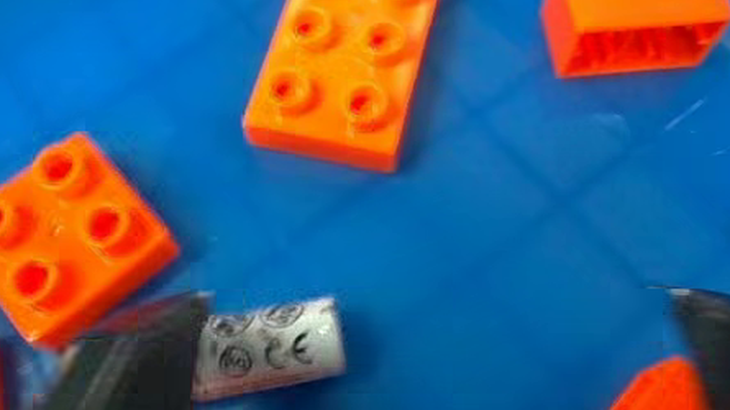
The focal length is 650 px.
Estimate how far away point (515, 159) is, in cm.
14.0
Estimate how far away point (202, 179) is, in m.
0.14
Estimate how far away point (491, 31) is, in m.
0.15
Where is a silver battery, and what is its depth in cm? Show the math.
Pixel: (291, 343)
Edges: (258, 310), (271, 388)
Size in pixels = √((271 - 258)² + (388 - 310)²) = 79 px
Physical size ≈ 1.4 cm
Distance from the camera = focal length · physical size / size in pixels = 650 · 1.4 / 79 = 11.5 cm
